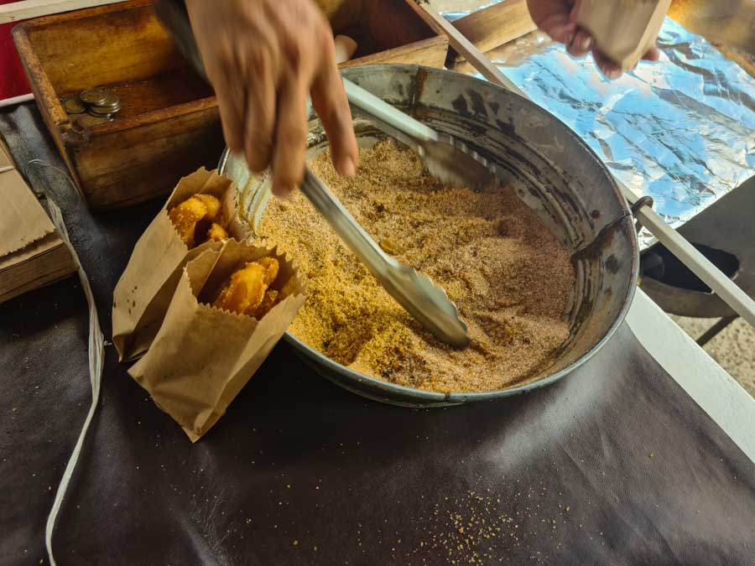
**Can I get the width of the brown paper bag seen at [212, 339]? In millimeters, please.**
75

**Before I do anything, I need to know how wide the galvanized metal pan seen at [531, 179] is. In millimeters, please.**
332

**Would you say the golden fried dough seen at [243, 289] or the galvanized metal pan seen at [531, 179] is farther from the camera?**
galvanized metal pan

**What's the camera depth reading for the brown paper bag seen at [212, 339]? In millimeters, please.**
448

